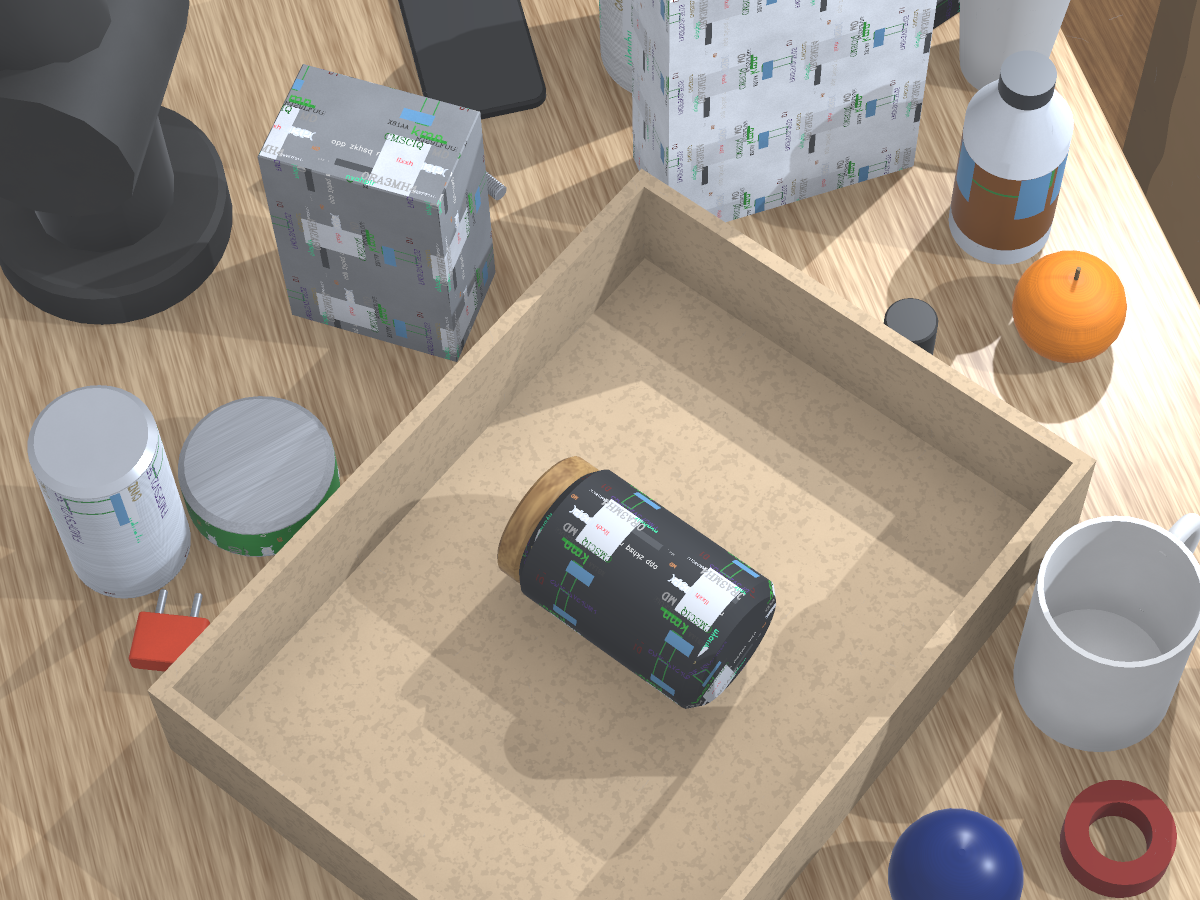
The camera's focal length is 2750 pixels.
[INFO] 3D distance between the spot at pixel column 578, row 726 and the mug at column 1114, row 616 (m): 0.29
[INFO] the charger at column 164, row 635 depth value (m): 1.45
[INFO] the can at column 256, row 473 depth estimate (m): 1.48
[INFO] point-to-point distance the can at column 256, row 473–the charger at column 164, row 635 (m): 0.10
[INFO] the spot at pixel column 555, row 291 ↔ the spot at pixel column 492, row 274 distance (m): 0.09
